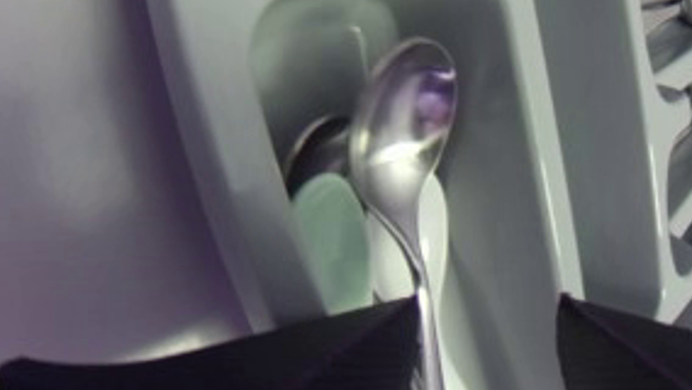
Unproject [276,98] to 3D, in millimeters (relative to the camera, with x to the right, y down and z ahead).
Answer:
(-16, -21, 122)

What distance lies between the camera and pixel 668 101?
0.512 feet

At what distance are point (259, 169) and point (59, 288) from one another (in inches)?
1.98

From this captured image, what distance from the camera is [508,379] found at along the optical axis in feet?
0.514

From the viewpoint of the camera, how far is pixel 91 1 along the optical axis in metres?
0.098

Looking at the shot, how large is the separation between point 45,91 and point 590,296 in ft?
0.571

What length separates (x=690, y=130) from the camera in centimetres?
26.8

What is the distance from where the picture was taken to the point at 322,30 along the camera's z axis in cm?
12.5

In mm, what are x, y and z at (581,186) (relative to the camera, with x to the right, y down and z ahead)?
(75, -2, 166)

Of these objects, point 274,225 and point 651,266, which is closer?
point 274,225

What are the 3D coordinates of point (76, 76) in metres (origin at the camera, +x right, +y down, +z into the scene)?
(-0.054, -0.021, 0.098)

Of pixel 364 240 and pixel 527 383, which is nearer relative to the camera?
pixel 364 240

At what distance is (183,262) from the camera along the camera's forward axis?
0.376ft

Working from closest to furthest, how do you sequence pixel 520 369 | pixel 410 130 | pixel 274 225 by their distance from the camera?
pixel 274 225, pixel 410 130, pixel 520 369

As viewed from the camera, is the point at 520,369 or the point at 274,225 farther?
the point at 520,369

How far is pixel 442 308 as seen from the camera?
0.153 meters

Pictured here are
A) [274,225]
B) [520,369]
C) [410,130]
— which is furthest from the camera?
[520,369]

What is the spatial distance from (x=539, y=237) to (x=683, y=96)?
86mm

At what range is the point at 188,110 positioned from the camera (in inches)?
3.38

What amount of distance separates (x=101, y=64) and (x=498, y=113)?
0.087m

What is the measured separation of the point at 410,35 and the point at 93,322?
0.318 ft

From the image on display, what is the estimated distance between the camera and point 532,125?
4.65 inches

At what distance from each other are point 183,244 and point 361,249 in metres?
0.038
